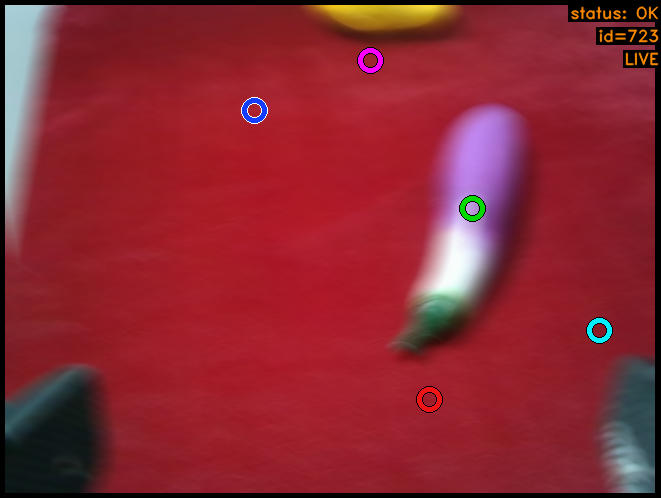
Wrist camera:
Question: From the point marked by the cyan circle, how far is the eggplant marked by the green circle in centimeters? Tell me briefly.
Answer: I get 11 cm.

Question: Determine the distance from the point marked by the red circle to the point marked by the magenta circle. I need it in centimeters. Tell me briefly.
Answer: They're about 31 cm apart.

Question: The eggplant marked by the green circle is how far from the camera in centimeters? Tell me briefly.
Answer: Close to 34 cm.

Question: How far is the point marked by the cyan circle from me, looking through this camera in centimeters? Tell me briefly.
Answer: I'd say 32 cm.

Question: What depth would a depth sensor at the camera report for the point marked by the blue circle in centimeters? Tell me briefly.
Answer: Depth: 45 cm.

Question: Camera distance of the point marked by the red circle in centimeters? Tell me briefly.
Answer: Its depth is about 31 cm.

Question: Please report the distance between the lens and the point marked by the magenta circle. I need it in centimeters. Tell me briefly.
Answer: Maybe 47 cm.

